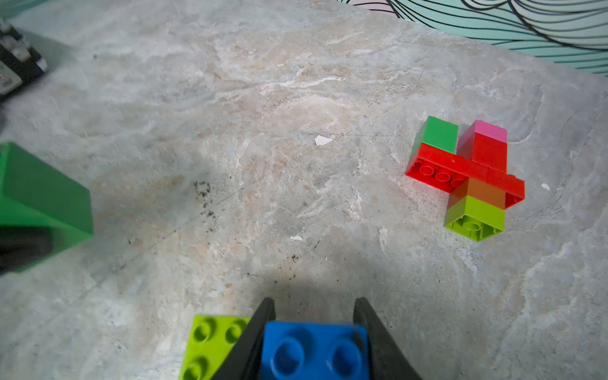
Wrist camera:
how far left-right is the green brick seen at (476, 219) relative to the hand -> right: 14.6 centimeters
Distance the end effector must still advance to draw level with the green brick seen at (476, 219)? -> 9.7 centimeters
Could you estimate how far the blue brick seen at (307, 351) is from the fingertips of the gripper? -> 3.1 centimeters
